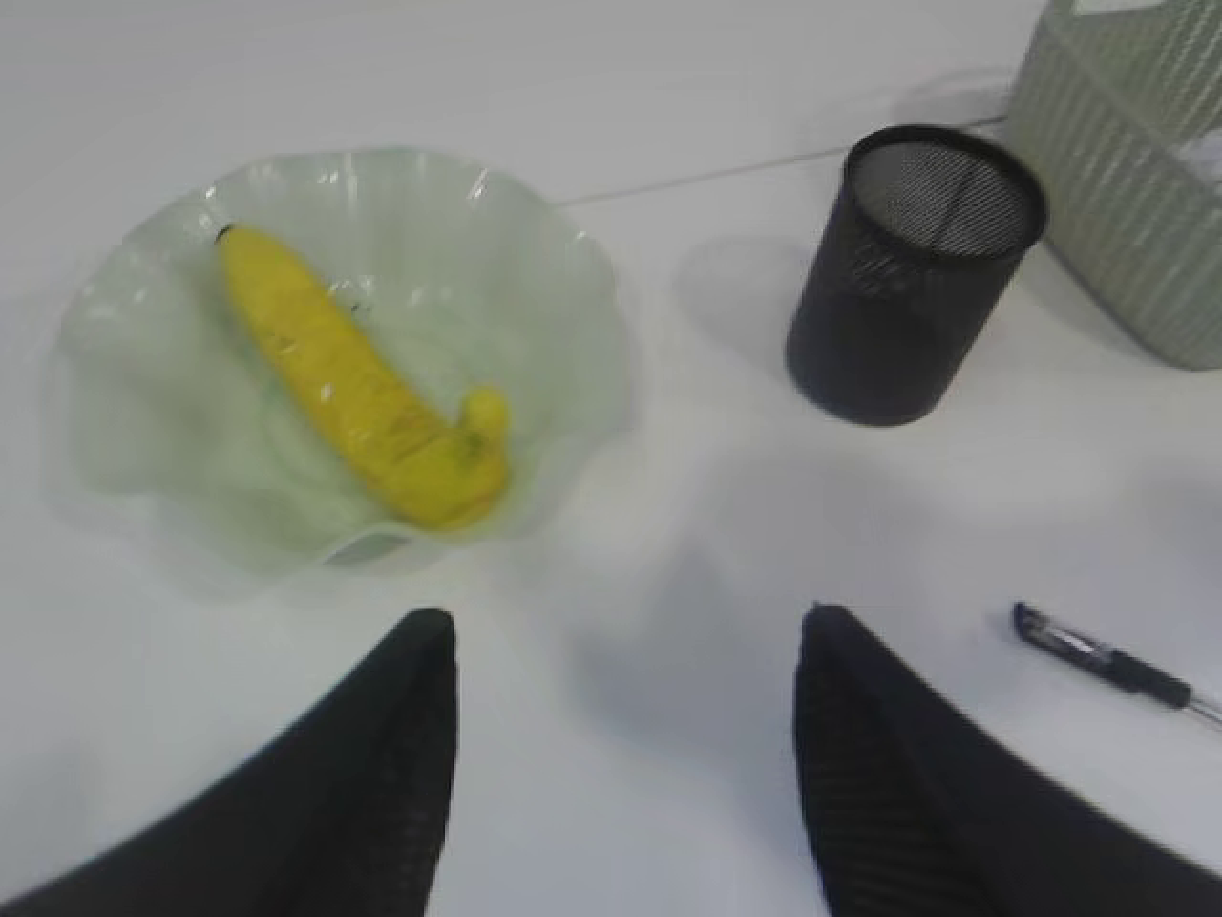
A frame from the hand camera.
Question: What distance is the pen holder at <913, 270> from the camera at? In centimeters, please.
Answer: 37.1 centimeters.

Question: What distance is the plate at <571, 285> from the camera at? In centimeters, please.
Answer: 41.7 centimeters.

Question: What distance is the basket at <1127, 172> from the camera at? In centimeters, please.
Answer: 44.3 centimeters.

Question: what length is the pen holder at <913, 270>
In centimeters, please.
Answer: 13.2 centimeters.

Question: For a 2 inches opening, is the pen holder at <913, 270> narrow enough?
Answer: No

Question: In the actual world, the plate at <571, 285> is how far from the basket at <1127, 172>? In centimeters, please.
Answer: approx 26.6 centimeters

